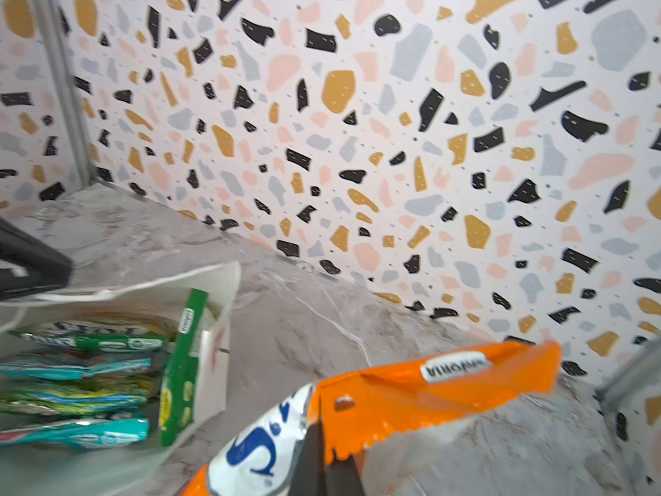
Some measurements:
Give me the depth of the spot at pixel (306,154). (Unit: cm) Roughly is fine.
61 centimeters.
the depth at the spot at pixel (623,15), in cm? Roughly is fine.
40 centimeters.
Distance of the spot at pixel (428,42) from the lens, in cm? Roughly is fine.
47 centimeters.
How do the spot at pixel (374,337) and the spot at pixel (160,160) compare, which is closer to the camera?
The spot at pixel (374,337).
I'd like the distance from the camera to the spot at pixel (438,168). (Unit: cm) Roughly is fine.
55 centimeters.
